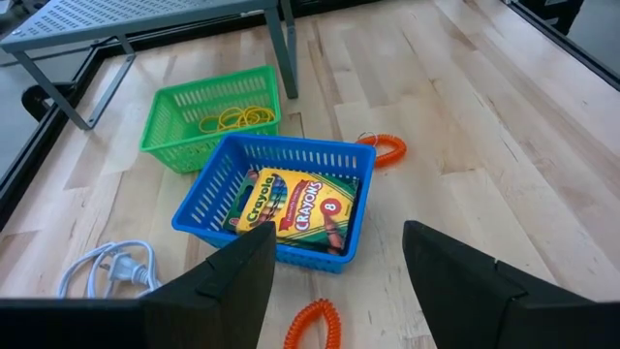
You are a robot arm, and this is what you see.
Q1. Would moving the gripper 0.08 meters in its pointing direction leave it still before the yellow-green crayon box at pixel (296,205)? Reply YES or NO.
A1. YES

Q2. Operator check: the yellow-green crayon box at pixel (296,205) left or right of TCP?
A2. left

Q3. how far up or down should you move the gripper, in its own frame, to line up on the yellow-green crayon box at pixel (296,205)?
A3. 0.062 meters down

